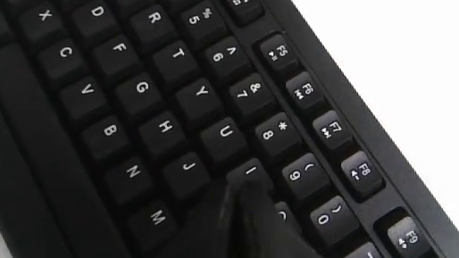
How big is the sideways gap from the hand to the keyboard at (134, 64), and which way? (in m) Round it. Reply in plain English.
The side-to-side move that centers the gripper on the keyboard at (134, 64) is 0.04 m left.
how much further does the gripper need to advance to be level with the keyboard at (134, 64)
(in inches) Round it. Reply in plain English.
The forward distance from the fingertips along the gripper's axis to the keyboard at (134, 64) is 3 in.
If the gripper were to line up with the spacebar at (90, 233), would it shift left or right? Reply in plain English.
The lateral correction needed for the spacebar at (90, 233) is to the left.
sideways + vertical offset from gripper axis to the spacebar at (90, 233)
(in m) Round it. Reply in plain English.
To line the gripper up with the spacebar at (90, 233) in its own frame, it should move 0.05 m left and 0.02 m down.
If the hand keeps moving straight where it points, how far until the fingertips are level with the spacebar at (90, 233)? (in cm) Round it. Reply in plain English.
Only counting the approach direction, the spacebar at (90, 233) is forward of the fingertip plane by 3 cm.
